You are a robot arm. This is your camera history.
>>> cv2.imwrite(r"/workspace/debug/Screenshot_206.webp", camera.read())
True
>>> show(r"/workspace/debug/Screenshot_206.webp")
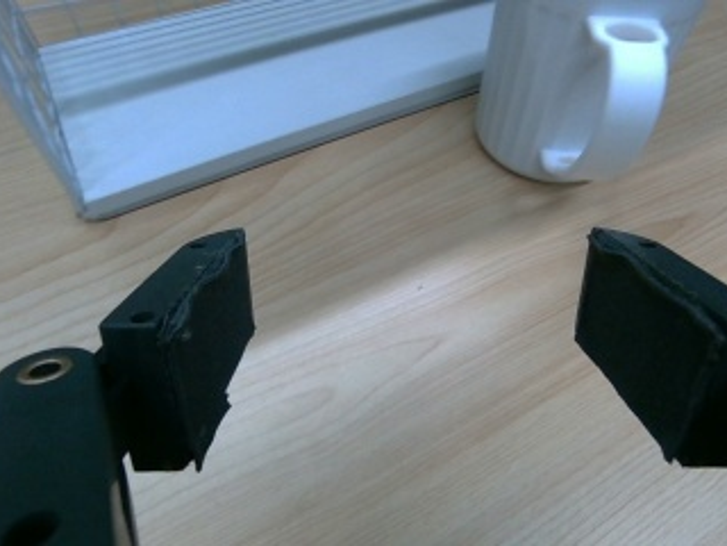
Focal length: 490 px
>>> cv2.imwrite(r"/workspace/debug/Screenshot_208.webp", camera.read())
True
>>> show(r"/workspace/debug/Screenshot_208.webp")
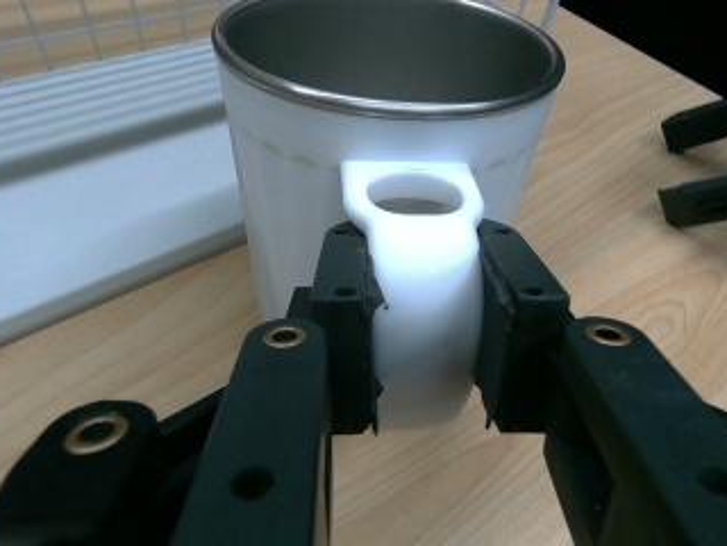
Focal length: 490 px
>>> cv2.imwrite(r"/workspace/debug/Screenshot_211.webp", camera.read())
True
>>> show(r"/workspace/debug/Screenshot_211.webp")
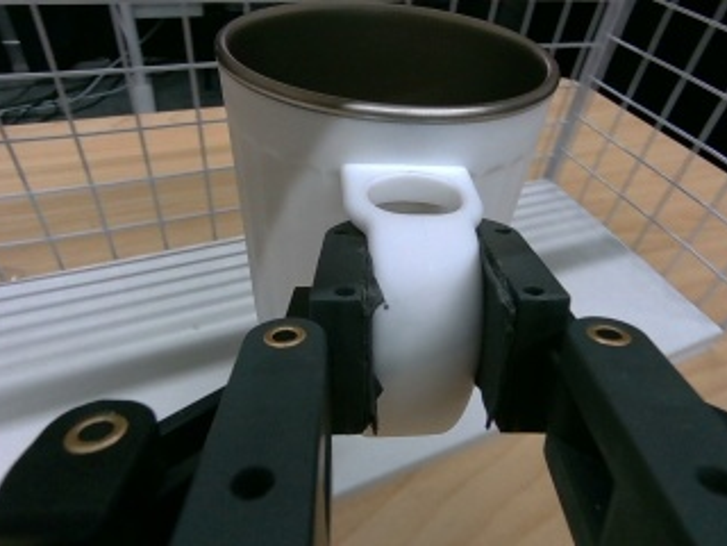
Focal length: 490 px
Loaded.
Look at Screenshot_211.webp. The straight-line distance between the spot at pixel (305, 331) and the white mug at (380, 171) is 4.0 centimetres.
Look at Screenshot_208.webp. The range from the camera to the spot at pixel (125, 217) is 21.6 centimetres.
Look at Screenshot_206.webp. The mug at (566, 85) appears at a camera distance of 20.7 centimetres.
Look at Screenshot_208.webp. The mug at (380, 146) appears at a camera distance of 9.7 centimetres.
